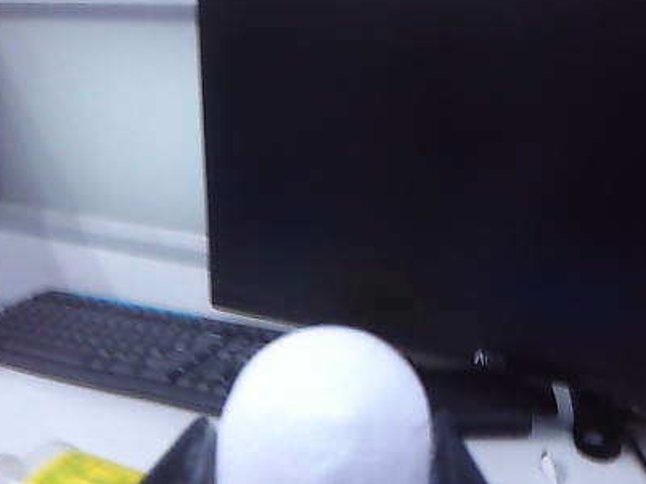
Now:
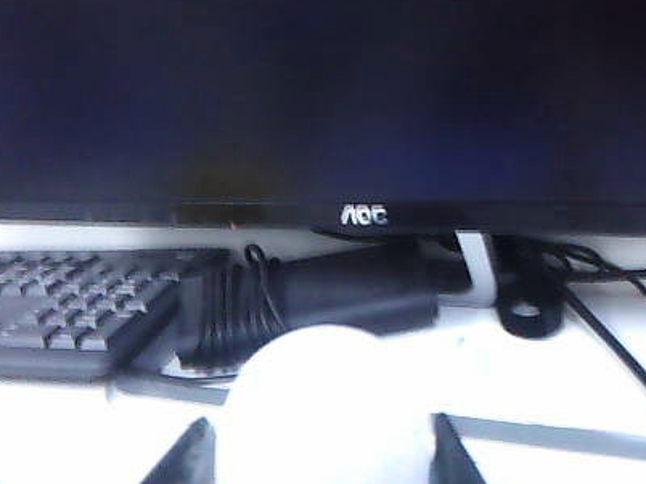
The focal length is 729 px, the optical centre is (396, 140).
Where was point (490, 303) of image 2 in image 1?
[570, 427]
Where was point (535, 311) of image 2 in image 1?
[601, 439]
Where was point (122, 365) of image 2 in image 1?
hidden
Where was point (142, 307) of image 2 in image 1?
hidden
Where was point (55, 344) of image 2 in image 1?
hidden
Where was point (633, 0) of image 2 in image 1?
out of view
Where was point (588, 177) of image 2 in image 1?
[639, 366]
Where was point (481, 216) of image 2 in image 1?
[566, 376]
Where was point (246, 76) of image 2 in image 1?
[425, 259]
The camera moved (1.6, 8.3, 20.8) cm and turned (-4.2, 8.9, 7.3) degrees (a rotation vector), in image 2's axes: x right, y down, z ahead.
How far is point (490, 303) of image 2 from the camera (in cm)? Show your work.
Same point in image 1: (570, 427)
Lens distortion: small
With the camera's turn undone = (570, 427) rotated by (4.2, -8.9, -7.3) degrees = (481, 344)
Shift in y = 344 − 303 = 41 px
Pixels from centre = 344 − 140 = 204 px
Depth = (focal length × move down − pixels from centre × move ahead) / shift = (729 × 8.3 − 204 × 20.8) / 41 = (6050.7 − 4243.2) / 41 = 1807.5 / 41 = 44.1 cm
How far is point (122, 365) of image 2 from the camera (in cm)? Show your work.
Same point in image 1: hidden, so can't triangulate
Estimated depth ≈ 39.1 cm
